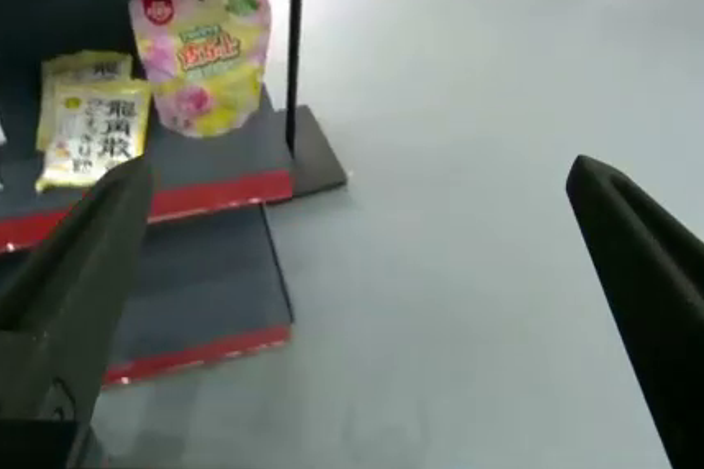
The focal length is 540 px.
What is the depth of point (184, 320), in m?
1.05
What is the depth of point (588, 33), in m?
1.97
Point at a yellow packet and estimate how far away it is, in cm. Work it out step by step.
Pixel: (100, 110)
Endpoints: (53, 136), (145, 136)
Size in pixels = 145 − 53 = 92 px
Physical size ≈ 11.6 cm
Distance = focal length × physical size / size in pixels = 540 × 11.6 / 92 = 68.1 cm
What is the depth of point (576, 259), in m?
1.36
